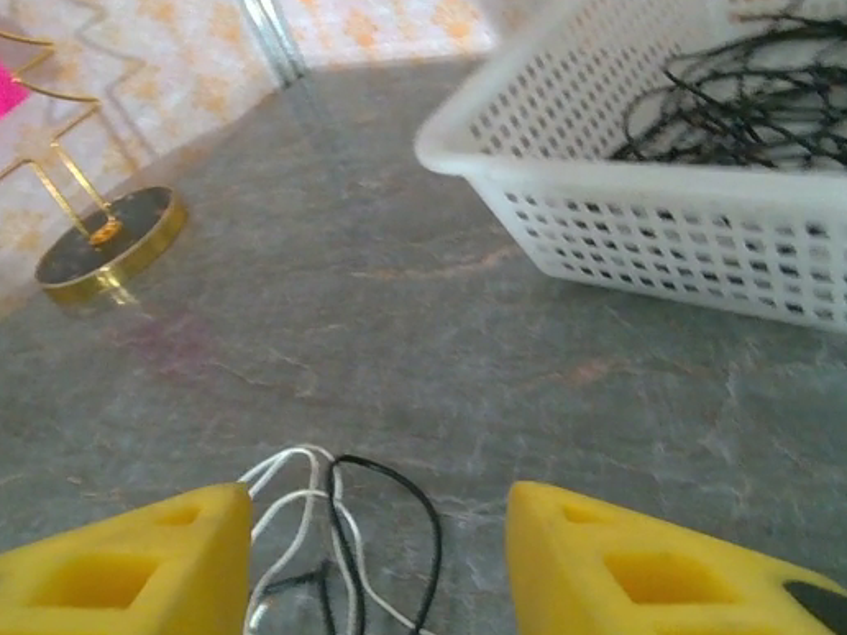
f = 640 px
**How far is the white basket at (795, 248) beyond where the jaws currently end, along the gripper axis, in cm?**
Approximately 14.0 centimeters.

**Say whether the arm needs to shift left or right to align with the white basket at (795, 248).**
Right.

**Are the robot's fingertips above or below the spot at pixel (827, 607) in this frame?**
Above.

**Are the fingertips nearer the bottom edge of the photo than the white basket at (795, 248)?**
Yes.

